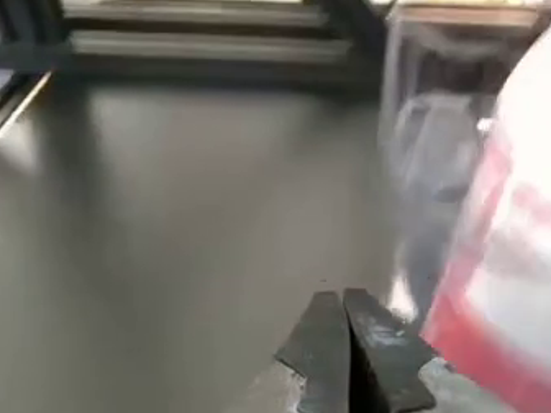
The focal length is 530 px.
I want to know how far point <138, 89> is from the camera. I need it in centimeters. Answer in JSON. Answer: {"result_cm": 34.3}
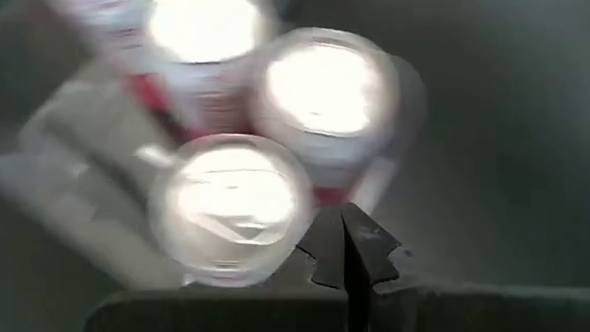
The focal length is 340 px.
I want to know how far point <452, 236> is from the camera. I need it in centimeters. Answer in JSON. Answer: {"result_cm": 26.4}
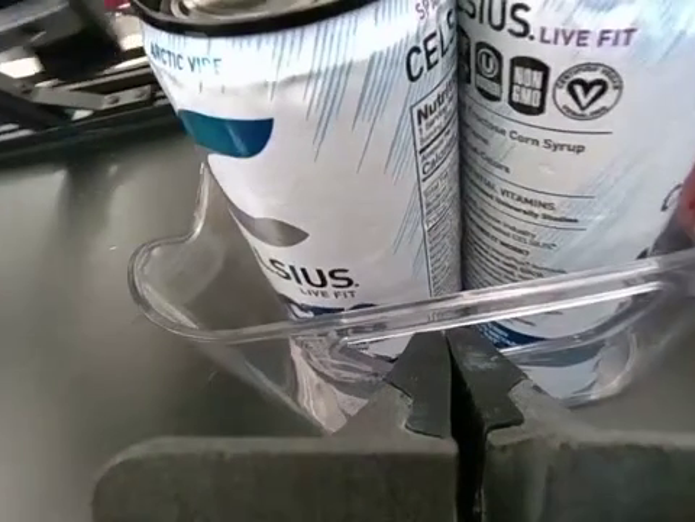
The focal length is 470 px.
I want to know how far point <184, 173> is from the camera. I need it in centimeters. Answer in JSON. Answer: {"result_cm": 33.8}
